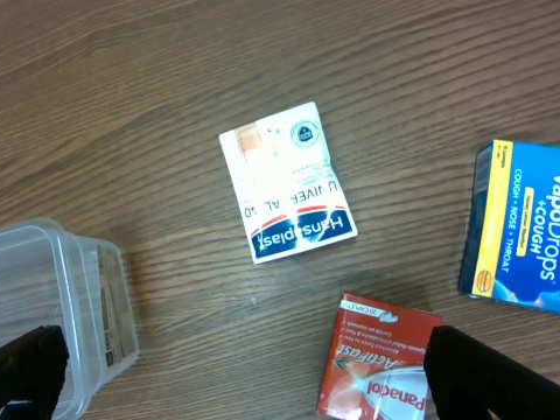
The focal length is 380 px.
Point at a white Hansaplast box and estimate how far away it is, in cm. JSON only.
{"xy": [288, 187], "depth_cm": 28.5}
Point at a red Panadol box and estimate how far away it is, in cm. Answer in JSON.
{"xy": [384, 362], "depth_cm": 26.1}
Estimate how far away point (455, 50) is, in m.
0.310
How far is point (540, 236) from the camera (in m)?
0.253
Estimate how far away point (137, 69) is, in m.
0.367
